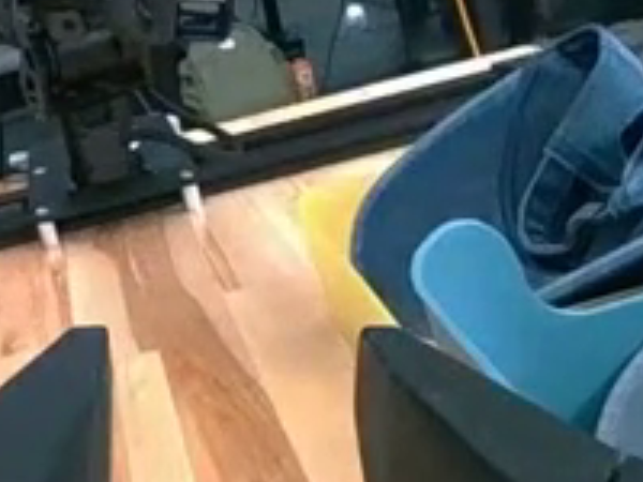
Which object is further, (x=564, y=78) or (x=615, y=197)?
(x=564, y=78)

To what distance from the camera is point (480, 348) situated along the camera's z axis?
0.37m

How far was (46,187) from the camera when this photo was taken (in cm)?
75.4

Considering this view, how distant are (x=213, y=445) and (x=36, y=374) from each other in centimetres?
37.9

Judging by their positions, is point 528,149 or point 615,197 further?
point 528,149

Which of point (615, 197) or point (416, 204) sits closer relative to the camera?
point (615, 197)

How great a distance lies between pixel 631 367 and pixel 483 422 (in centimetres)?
29.5

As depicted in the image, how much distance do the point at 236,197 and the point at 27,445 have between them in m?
0.69

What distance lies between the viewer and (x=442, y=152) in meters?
0.52

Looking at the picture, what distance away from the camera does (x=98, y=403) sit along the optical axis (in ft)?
0.28

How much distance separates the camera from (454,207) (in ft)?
1.68

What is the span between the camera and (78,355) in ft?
0.31

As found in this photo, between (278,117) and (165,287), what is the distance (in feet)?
1.01

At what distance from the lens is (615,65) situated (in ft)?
1.60

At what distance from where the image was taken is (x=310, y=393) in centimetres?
48.7

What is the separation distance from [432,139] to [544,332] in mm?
168

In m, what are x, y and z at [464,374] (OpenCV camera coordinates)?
(0.012, 0.012, 0.096)

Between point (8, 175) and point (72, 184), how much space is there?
0.497 feet

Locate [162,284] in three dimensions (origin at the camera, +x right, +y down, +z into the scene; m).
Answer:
(-0.099, 0.027, 0.636)

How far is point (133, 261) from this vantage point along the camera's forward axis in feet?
2.23

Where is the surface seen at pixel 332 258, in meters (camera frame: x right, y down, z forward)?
(0.004, 0.008, 0.533)
